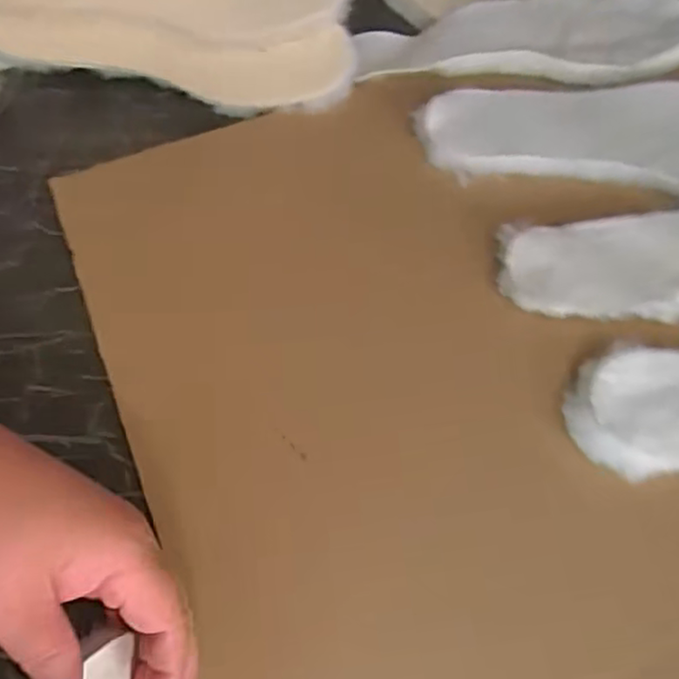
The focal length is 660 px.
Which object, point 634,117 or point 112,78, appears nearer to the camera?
point 634,117

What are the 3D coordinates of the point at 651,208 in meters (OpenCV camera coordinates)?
(0.203, -0.085, 0.430)

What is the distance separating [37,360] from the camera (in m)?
0.40

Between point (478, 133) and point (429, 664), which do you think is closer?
point (429, 664)

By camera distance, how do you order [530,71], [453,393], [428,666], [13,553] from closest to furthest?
[13,553], [428,666], [453,393], [530,71]

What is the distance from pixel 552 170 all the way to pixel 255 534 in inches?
12.06

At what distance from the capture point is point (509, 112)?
1.525 ft

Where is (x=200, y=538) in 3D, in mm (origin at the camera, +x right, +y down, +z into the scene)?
(-75, 107, 357)

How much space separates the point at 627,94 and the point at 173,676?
458 mm

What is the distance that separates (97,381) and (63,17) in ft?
0.92

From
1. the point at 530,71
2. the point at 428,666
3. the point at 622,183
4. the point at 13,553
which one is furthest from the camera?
the point at 530,71

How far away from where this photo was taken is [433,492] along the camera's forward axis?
377 mm

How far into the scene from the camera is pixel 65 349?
402mm

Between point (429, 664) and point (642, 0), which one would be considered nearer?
point (429, 664)

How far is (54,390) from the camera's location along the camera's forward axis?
1.265 feet

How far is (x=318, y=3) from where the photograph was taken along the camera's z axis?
46.0 cm

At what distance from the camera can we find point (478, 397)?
15.26 inches

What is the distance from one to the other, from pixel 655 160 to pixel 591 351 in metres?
0.15

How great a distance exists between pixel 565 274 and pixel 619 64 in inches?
8.40

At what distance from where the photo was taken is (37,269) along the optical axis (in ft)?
1.39

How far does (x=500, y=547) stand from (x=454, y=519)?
2.8cm

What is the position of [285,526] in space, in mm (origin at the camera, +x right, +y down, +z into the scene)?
(-30, 104, 368)

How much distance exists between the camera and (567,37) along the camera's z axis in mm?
511
